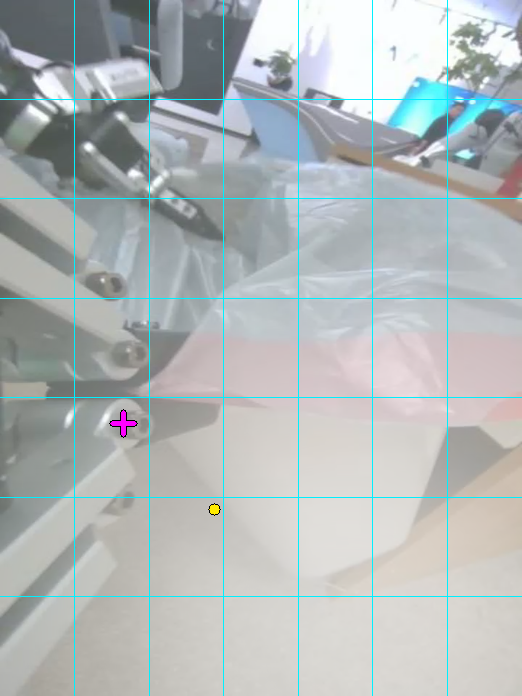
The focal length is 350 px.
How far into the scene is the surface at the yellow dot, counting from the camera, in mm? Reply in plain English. 500 mm, roughly.
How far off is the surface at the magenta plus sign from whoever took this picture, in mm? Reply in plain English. Approximately 93 mm.
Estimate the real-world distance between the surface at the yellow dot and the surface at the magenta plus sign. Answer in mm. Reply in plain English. Around 459 mm.
